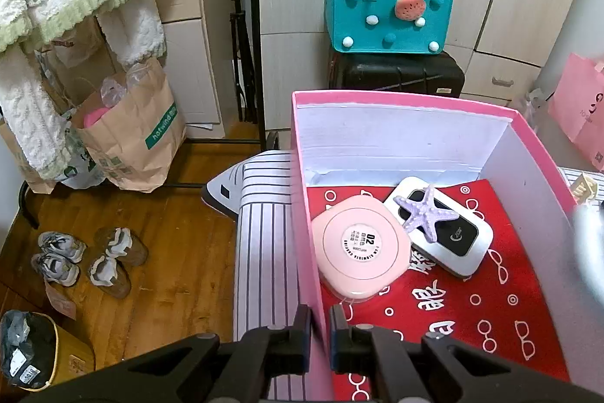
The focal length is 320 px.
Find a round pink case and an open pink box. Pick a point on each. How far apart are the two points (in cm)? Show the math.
Round pink case: at (363, 247), depth ≈ 23.1 cm
Open pink box: at (399, 103), depth ≈ 22.7 cm
Difference across the image ≈ 11.3 cm
Depth difference = 23.1 − 22.7 = 0.4 cm
Straight-line distance = √(difference across the image² + depth difference²) = √(11.3² + 0.4²) = 11.3 cm
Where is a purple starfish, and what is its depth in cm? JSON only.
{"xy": [430, 216], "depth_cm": 25.0}
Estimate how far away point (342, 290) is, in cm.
21.9
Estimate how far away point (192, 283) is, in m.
0.975
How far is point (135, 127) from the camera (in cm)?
75.9
